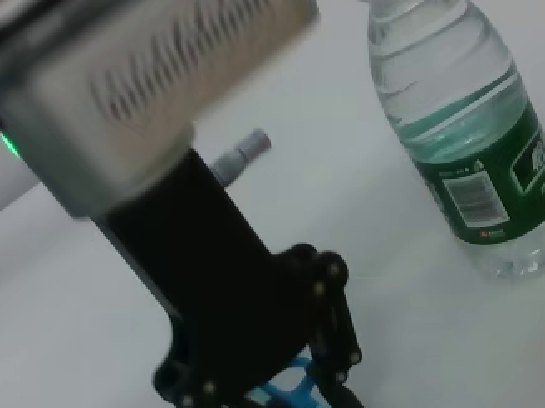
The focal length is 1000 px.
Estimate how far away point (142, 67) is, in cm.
28.9
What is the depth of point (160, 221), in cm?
34.2
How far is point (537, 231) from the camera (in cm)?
46.6
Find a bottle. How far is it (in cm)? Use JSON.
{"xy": [449, 88], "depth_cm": 42.3}
